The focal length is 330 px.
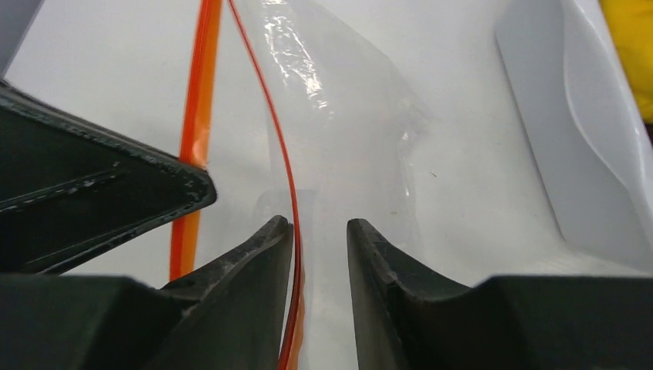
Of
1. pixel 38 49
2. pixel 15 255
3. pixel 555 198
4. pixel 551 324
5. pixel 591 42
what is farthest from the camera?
pixel 38 49

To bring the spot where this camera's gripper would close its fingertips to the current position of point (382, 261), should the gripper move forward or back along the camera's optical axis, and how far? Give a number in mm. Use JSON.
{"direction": "back", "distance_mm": 57}

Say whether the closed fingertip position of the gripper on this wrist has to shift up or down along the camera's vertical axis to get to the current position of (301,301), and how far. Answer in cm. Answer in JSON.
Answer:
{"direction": "down", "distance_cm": 10.3}

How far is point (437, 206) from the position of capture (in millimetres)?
342

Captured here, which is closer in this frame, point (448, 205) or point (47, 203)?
point (47, 203)

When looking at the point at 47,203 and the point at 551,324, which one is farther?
the point at 47,203

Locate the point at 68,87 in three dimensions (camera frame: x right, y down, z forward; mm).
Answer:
(-300, -113, 386)

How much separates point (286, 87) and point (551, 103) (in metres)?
0.252

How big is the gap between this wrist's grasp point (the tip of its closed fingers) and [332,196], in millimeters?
202

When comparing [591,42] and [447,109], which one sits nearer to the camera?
[591,42]

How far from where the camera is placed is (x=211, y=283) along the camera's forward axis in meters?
0.075

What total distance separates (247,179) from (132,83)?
7.03 inches

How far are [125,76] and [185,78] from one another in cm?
7.3

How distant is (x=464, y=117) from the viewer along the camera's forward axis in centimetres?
34.9

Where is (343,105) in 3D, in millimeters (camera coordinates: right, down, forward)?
(22, -84, 360)

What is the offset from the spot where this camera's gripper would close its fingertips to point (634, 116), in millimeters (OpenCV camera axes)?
(189, -59, 49)

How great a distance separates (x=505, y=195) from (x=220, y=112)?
0.316 m

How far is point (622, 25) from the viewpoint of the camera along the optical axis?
0.660 feet

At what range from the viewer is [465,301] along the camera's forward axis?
0.032 meters

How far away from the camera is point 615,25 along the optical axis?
20.5 cm

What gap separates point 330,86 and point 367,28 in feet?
0.257

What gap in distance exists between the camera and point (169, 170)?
129 millimetres

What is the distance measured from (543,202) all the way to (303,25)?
1.040 ft

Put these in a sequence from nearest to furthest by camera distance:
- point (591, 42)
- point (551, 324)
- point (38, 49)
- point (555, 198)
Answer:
point (551, 324) → point (591, 42) → point (555, 198) → point (38, 49)

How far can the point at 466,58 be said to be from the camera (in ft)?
1.166

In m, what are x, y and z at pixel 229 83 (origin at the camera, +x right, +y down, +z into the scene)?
(-0.106, -0.112, 0.372)

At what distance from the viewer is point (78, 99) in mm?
383
